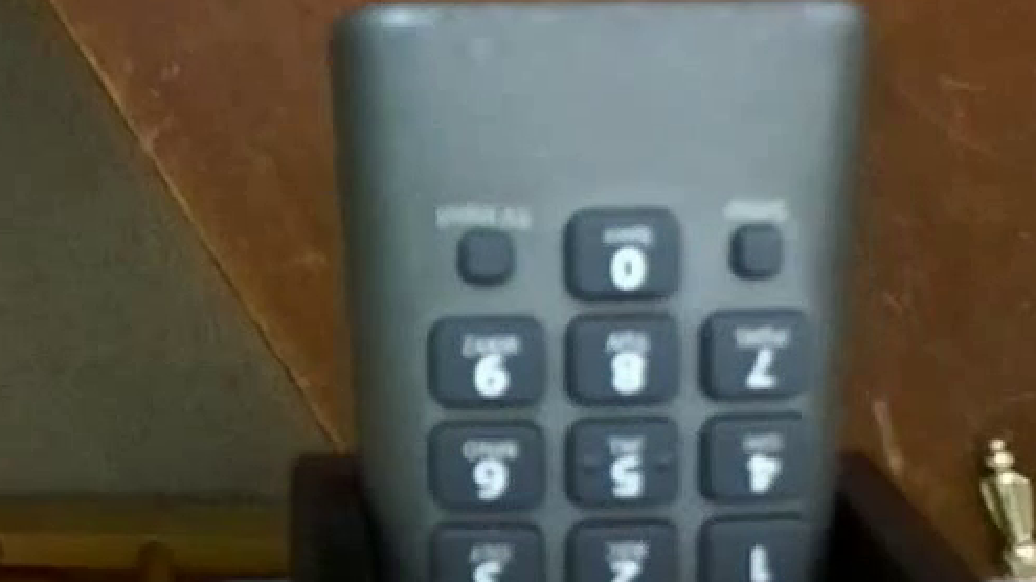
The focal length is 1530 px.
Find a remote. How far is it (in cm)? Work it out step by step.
Pixel: (593, 145)
Edges: (358, 436), (834, 436)
Span in pixels = 834 - 358 = 476 px
Real span ≈ 4.6 cm
Depth = focal length · real span / span in pixels = 1530 · 4.6 / 476 = 14.8 cm
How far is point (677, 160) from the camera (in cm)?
14.3
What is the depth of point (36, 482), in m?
1.042
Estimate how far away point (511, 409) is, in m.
0.148
